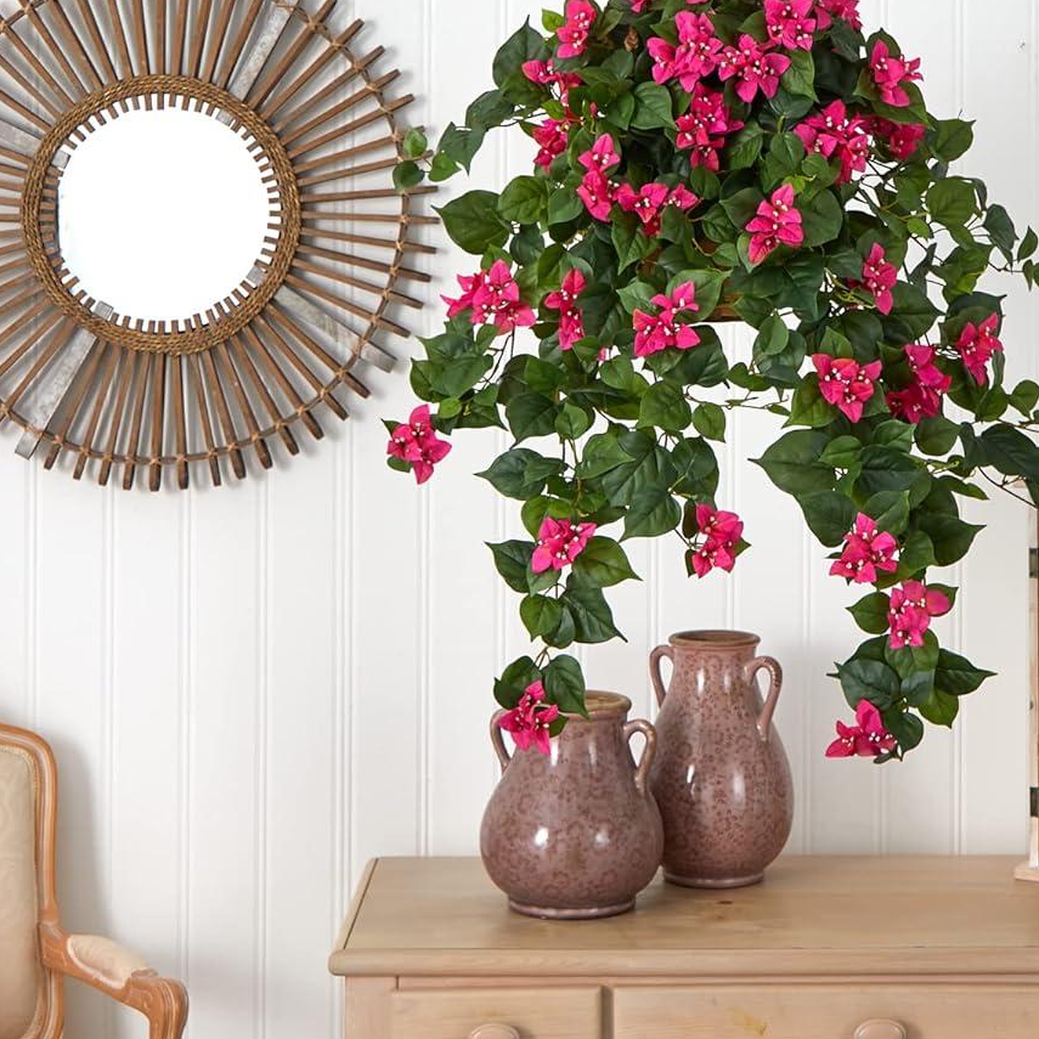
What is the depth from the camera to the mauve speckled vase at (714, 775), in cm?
212.1
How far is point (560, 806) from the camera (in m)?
2.00
